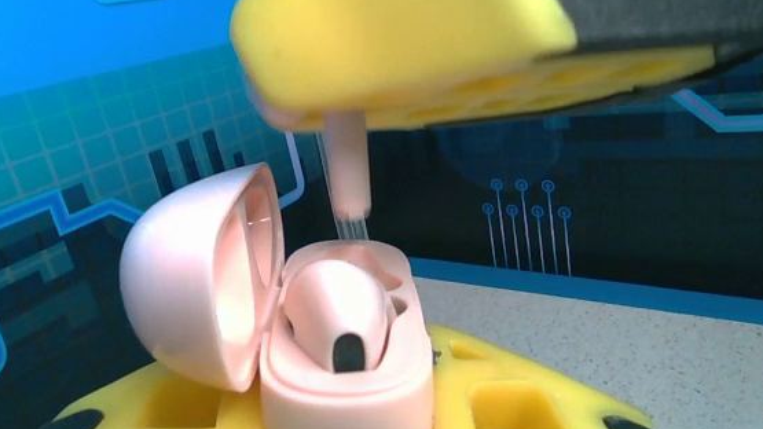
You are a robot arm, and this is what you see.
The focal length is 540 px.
how wide would u say the pink earbud is
[millimeters]

12 millimetres

Taking depth into account, what's the distance between the pink earbud @ (338, 308) and the pale pink charging case @ (208, 274)?
A. 118 millimetres B. 14 millimetres C. 29 millimetres D. 58 millimetres

B

